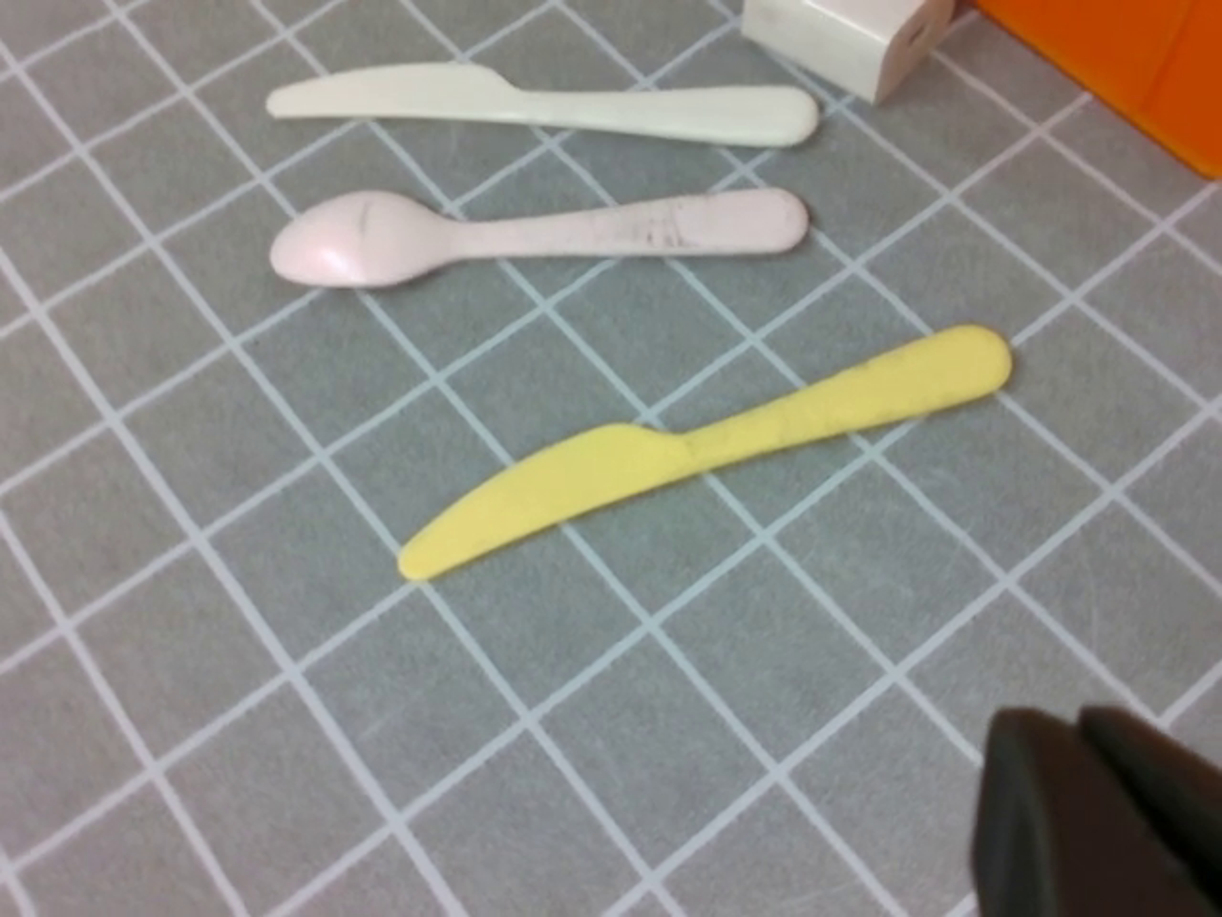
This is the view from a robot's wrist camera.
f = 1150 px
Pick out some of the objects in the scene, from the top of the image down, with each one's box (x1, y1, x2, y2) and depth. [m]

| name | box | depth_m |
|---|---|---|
| orange plastic object | [978, 0, 1222, 178] | 0.342 |
| white plastic knife | [265, 63, 819, 147] | 0.385 |
| pink plastic spoon | [271, 189, 810, 288] | 0.347 |
| yellow plastic knife | [399, 325, 1012, 581] | 0.319 |

